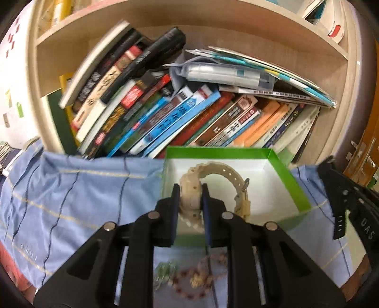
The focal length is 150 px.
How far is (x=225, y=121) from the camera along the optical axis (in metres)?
0.310

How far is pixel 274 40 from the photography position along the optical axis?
30.4 centimetres

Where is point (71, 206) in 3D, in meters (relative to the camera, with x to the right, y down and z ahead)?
(-0.274, 0.128, 0.235)

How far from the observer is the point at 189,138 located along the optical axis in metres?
0.340

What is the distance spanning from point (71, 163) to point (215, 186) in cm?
35.8

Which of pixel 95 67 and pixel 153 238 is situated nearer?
pixel 153 238

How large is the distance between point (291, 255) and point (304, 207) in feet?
0.812

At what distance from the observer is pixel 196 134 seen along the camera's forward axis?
33.8 centimetres

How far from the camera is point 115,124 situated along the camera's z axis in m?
0.256

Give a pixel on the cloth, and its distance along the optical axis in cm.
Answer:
(71,189), 27.2 cm

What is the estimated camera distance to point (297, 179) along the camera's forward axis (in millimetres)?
349

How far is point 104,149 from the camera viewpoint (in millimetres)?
323

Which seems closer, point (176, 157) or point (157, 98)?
point (157, 98)

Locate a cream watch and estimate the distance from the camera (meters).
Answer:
(213, 187), 0.253 meters

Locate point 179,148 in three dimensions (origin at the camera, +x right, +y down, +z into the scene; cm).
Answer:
(-2.3, -0.6, 32.7)

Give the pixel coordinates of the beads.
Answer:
(189, 282)

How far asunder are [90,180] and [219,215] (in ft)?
1.175

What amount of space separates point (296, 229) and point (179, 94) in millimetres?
390

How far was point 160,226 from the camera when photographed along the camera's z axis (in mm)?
69

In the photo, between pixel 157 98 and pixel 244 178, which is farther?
pixel 244 178

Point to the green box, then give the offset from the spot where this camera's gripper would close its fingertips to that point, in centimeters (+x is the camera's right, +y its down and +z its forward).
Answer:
[291,180], offset (22.4, 3.0, 12.7)
